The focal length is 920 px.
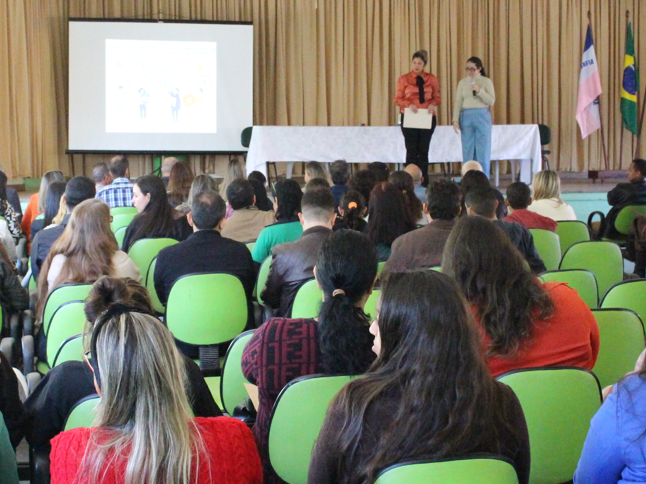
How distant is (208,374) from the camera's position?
423cm

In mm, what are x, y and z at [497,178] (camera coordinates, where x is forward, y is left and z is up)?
(12376, -2281, 839)

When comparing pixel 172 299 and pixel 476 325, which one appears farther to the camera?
pixel 172 299

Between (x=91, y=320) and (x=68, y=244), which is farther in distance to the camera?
(x=68, y=244)

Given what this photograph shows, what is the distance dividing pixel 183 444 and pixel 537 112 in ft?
43.3

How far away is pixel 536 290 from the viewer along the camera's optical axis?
9.51 feet

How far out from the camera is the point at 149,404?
1835mm

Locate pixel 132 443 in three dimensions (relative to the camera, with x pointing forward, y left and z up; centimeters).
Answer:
(182, 38, -40)

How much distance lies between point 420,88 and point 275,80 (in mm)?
2957

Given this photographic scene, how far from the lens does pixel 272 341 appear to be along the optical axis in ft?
8.51

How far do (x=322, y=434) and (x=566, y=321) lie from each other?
3.91 feet

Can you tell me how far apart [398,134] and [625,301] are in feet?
24.2

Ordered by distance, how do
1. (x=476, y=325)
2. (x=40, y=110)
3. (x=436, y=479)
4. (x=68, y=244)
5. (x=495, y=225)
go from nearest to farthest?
(x=436, y=479), (x=476, y=325), (x=495, y=225), (x=68, y=244), (x=40, y=110)

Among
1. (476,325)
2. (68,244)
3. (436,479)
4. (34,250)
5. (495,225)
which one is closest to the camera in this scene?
(436,479)

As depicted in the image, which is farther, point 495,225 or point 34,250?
point 34,250

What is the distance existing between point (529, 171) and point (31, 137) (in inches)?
256

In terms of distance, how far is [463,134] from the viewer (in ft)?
38.0

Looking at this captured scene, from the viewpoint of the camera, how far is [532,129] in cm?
1195

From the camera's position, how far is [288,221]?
5.39 m

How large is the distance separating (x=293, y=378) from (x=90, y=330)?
0.58m

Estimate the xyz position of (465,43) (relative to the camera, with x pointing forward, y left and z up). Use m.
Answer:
(13.98, -2.13, 2.98)

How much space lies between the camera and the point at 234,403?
3.13 m

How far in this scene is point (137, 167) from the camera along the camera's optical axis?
503 inches
